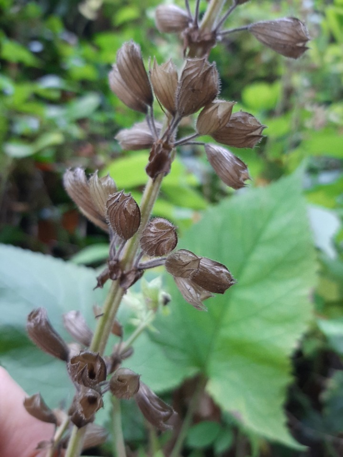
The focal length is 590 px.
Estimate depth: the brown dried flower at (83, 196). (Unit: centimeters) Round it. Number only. 11
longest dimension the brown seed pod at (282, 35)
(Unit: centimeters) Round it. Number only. 1
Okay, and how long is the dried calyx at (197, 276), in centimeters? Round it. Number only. 1
